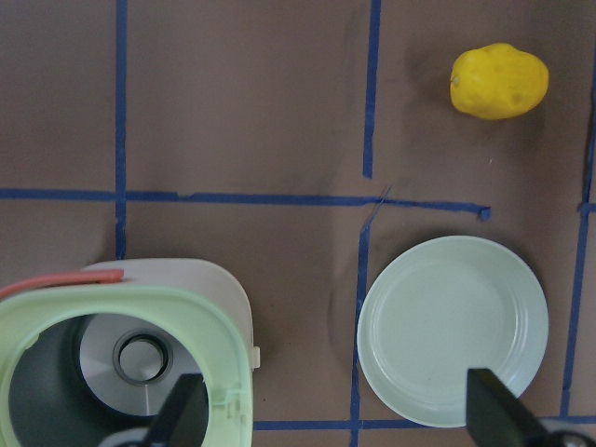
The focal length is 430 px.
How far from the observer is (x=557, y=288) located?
46.6 centimetres

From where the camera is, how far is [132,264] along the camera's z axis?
0.389 m

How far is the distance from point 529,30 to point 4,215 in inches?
21.88

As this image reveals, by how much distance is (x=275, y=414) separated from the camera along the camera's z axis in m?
0.457

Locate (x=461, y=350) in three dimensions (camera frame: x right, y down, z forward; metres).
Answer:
(0.167, 0.138, 0.456)

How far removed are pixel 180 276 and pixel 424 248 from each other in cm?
23.9

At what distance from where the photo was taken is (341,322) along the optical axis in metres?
0.452

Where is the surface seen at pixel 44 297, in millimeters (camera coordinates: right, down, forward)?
(-163, 49, 270)

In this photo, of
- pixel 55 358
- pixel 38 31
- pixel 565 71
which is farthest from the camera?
pixel 565 71

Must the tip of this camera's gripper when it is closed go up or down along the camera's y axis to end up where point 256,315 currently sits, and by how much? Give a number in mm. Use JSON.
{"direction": "down", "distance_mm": 38}

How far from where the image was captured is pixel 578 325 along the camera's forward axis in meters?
0.472

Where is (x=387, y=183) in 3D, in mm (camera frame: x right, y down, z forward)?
(86, -38, 441)

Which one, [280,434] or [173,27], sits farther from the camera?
[280,434]

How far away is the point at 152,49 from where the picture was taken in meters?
0.412

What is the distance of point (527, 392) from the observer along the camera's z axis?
18.71 inches

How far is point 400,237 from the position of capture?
17.63 inches

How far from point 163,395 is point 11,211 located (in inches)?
9.15

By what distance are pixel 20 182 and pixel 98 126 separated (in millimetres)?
94

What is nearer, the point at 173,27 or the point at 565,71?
the point at 173,27

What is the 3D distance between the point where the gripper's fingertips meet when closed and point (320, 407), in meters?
0.331

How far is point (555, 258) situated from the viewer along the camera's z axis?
462 mm

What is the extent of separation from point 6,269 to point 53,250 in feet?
0.165

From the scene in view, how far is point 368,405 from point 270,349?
12.3 cm

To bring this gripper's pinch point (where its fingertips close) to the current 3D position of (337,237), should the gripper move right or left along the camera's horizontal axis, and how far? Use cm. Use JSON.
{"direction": "right", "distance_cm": 2.4}

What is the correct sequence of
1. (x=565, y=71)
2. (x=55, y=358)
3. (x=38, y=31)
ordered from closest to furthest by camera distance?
(x=55, y=358)
(x=38, y=31)
(x=565, y=71)

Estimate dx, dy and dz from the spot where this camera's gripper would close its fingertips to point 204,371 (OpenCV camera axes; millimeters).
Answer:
(-73, 34, 109)
